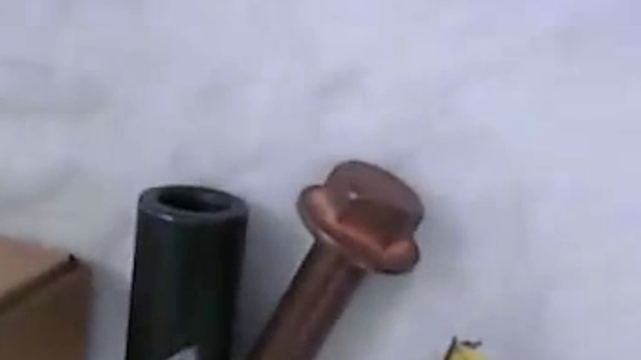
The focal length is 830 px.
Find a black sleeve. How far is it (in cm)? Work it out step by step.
Location: (190, 272)
Edges: (131, 287), (237, 297)
Span in pixels = √((237 - 131)² + (297 - 287)²) = 106 px
Physical span ≈ 2.0 cm
Depth = focal length × physical span / span in pixels = 830 × 2.0 / 106 = 15.7 cm
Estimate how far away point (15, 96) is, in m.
0.15
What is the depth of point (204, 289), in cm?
14.9
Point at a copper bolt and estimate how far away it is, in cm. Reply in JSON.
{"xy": [320, 303], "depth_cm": 14.9}
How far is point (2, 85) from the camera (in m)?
0.15
